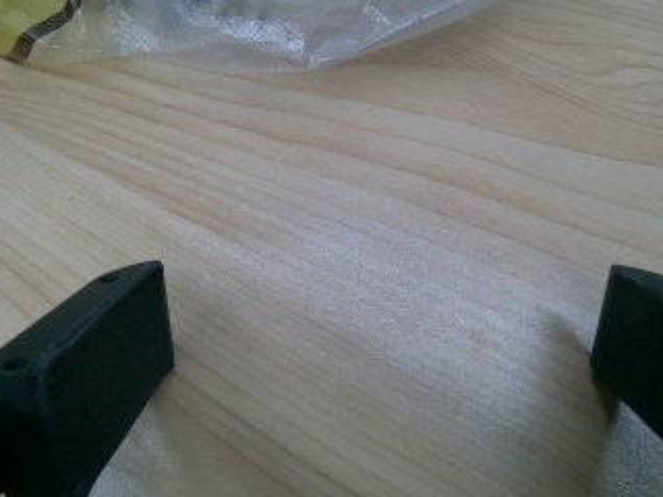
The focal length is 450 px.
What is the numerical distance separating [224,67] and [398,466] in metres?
0.16

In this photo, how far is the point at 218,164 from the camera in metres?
0.16

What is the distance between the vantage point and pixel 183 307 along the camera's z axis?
5.49 inches

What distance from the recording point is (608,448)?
0.369 ft

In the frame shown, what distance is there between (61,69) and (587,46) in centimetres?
21.6

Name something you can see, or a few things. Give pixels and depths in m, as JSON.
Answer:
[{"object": "bag", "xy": [245, 32], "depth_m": 0.171}]

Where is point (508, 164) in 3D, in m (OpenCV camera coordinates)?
(0.061, -0.029, 0.153)

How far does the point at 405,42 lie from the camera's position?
7.17 inches

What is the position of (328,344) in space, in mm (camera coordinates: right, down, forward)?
(-1, 28, 130)

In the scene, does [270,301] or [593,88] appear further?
[593,88]

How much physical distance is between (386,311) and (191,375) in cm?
5.9

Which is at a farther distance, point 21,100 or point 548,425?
point 21,100

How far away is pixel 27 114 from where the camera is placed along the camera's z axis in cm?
18.1

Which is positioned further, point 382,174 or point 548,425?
point 382,174

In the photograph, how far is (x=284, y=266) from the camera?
142 mm

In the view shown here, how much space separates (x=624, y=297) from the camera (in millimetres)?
83

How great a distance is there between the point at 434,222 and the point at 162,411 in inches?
3.81

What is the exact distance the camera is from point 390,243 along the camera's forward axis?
143 millimetres
